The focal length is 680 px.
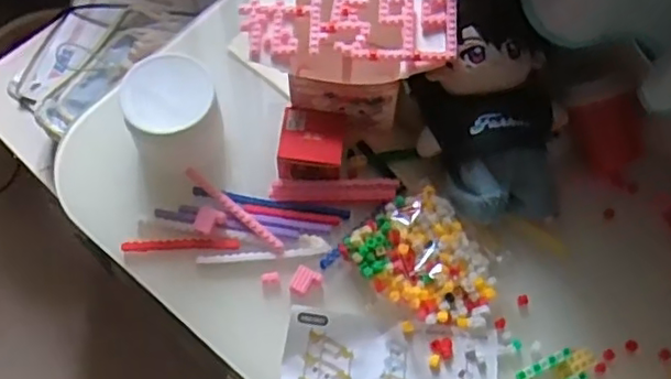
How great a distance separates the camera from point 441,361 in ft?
1.742

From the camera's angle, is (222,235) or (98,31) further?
(98,31)

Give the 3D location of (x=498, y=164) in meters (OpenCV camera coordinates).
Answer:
(0.133, -0.020, 0.551)

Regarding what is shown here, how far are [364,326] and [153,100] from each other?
0.248 m

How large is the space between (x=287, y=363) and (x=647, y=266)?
0.314 metres

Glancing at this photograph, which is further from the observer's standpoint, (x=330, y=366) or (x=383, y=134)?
(x=383, y=134)

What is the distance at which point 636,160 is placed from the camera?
0.592 meters

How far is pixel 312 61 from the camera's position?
63.0cm

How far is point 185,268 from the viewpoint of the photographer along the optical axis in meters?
0.556

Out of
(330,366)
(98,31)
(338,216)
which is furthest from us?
(98,31)

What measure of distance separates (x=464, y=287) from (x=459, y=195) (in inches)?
2.98

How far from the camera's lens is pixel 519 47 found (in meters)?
0.546

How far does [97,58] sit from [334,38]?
39.3 centimetres

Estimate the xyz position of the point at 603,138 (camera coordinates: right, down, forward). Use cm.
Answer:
(23.3, -4.4, 58.8)

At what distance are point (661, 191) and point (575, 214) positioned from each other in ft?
0.257

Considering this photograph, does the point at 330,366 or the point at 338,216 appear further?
the point at 338,216

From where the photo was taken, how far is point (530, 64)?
55.8cm

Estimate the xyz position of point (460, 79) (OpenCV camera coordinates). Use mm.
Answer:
(101, -88, 546)

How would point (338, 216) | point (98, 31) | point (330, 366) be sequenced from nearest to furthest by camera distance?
point (330, 366)
point (338, 216)
point (98, 31)

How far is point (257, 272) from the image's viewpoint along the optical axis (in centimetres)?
55.8

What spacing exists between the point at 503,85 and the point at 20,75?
583mm

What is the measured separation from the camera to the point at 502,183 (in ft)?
1.811

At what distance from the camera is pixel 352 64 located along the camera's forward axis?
2.019ft
